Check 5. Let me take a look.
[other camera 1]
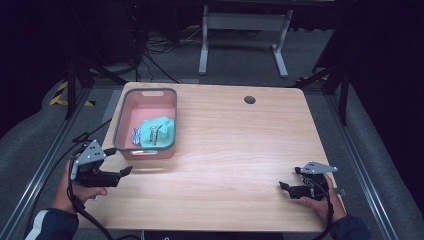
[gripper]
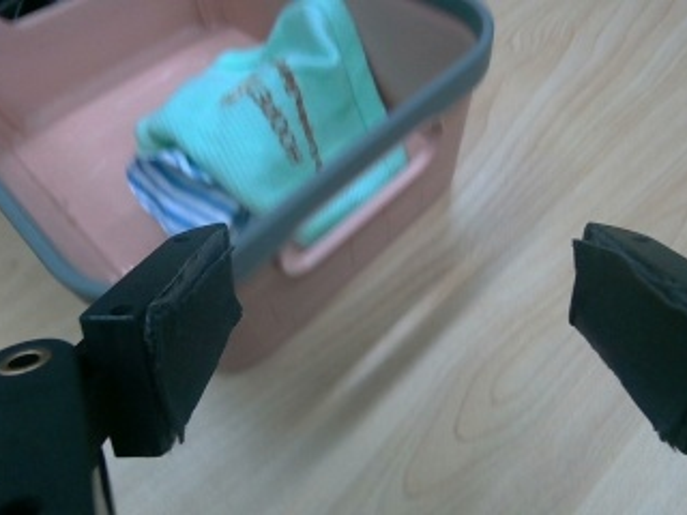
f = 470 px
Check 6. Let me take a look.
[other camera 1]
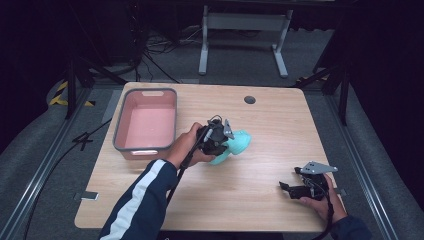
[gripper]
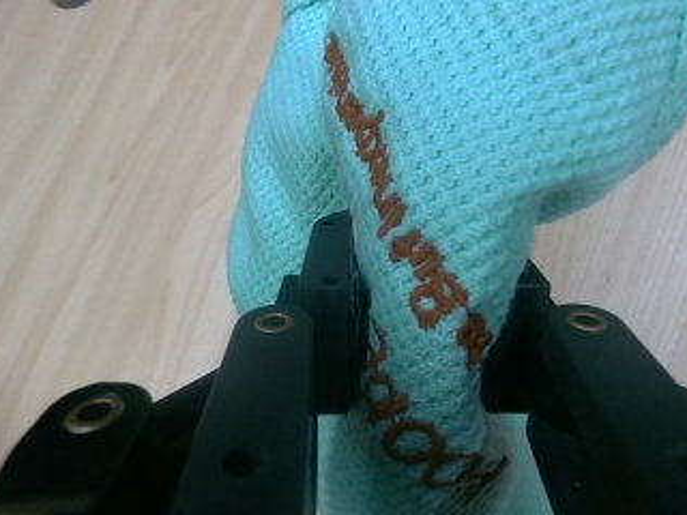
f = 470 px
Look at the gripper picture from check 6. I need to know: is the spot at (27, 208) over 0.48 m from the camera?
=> no
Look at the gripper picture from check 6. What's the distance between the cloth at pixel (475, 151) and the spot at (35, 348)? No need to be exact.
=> 0.25 m
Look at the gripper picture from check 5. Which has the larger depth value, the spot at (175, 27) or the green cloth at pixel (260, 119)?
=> the spot at (175, 27)
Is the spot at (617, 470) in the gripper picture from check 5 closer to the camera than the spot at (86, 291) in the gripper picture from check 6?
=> yes
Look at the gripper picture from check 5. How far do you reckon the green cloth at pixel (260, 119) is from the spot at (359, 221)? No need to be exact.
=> 0.07 m
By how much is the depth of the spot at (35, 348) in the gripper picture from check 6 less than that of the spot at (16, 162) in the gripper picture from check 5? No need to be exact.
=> 0.06 m
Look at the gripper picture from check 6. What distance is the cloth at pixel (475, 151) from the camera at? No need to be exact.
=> 0.07 m
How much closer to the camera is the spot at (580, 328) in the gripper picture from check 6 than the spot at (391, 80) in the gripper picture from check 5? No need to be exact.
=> 0.19 m
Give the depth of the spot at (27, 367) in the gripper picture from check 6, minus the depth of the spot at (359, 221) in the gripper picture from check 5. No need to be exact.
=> 0.04 m
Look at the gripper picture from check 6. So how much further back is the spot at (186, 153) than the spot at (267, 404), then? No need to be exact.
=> 0.18 m
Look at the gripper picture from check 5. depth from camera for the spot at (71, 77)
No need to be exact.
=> 0.32 m
